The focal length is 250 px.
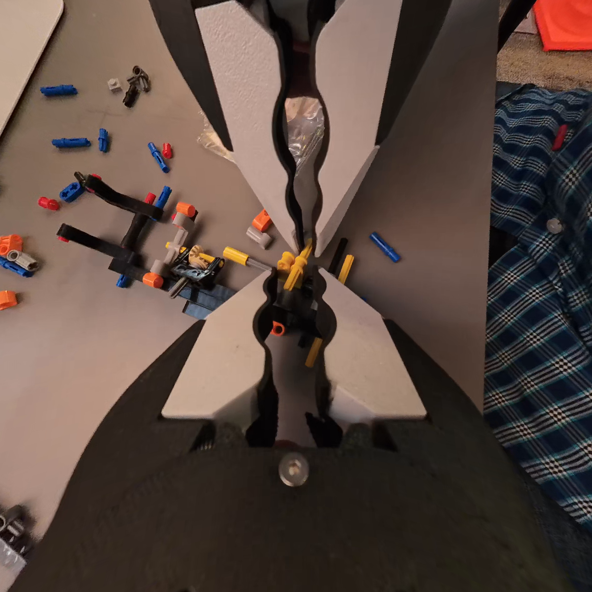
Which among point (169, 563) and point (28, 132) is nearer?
point (169, 563)

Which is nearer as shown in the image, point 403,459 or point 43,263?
point 403,459

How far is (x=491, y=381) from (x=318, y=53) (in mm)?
212

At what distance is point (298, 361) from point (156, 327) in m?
0.091

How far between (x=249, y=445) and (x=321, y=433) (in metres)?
0.041

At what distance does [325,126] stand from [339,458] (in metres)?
0.113

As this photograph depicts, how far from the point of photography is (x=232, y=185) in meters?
0.175

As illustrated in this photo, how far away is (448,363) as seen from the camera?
14.9cm

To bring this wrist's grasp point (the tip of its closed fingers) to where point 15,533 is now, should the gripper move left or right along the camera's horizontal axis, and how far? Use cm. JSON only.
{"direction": "left", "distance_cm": 14.5}

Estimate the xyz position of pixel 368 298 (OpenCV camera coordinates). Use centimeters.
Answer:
(4.6, 0.2, 15.7)

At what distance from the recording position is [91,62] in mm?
198

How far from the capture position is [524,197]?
191 mm

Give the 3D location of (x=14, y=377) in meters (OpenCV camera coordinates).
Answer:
(-0.170, 0.049, 0.150)

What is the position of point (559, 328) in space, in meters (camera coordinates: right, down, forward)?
(0.164, 0.020, 0.154)

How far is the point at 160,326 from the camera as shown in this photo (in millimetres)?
156

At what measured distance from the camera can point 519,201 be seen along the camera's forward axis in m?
0.192

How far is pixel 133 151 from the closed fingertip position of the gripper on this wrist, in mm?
152

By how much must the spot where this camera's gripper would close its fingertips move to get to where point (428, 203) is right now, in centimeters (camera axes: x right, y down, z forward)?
(9.0, -4.7, 1.8)

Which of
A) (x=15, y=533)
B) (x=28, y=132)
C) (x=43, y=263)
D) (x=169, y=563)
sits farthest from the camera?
(x=28, y=132)

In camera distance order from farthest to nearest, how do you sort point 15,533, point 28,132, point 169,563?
point 28,132, point 15,533, point 169,563

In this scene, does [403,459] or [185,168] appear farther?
[185,168]

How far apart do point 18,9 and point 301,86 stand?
0.280 meters

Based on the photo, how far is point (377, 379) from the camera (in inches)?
2.81

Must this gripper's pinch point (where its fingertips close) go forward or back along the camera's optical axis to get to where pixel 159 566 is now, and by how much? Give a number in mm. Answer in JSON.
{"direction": "back", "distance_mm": 114}

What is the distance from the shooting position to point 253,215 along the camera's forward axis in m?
0.170

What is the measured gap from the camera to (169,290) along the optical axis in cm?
14.9

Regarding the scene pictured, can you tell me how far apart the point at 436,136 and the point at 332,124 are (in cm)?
13.3
